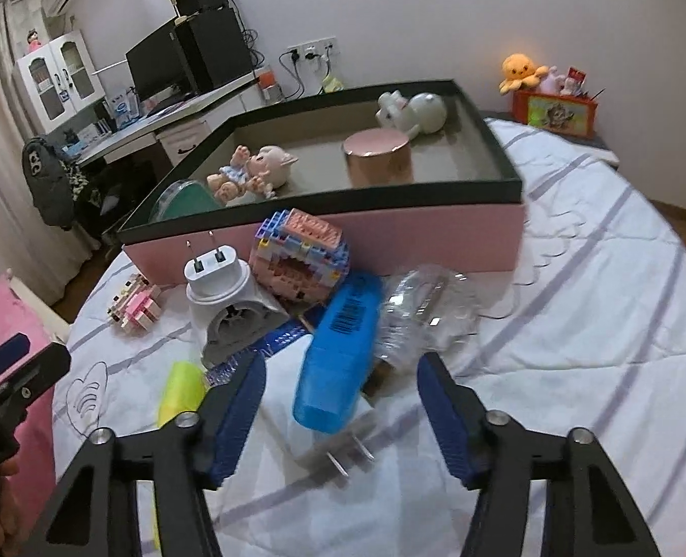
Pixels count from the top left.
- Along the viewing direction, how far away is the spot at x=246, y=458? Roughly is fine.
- From where the picture was taken, the spot at x=246, y=458 is about 12 cm away.
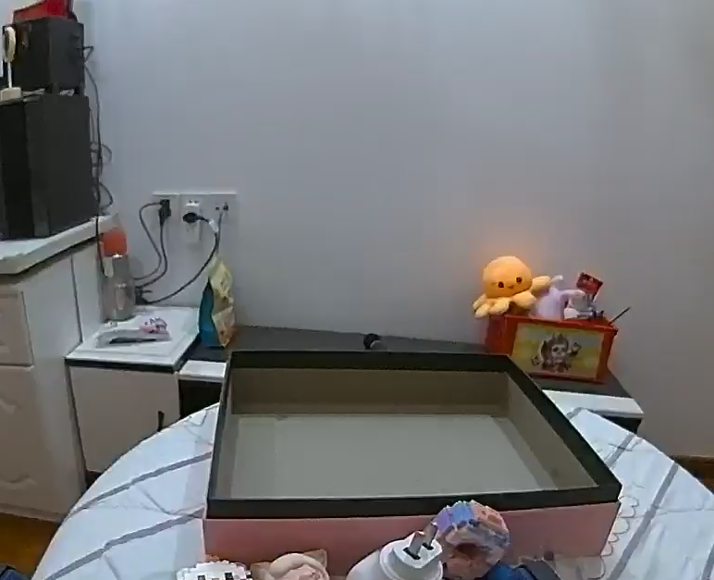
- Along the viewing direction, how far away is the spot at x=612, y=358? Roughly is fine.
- From where the picture was taken, the spot at x=612, y=358 is about 165 cm away.
